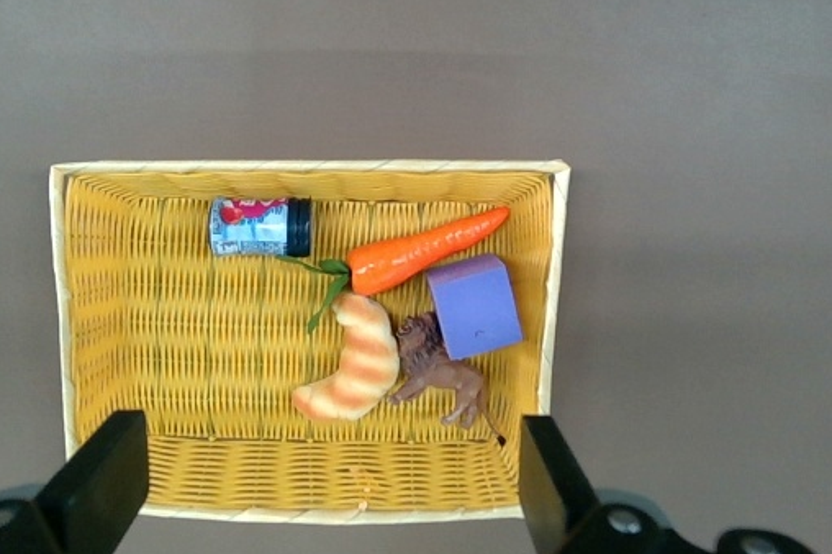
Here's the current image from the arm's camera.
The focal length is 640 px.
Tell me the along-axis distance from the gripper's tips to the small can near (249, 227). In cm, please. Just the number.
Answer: 33
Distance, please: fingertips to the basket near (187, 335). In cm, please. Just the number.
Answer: 42
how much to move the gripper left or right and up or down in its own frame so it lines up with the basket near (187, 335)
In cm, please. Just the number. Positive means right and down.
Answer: (-16, 10)
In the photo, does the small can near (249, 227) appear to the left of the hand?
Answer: yes
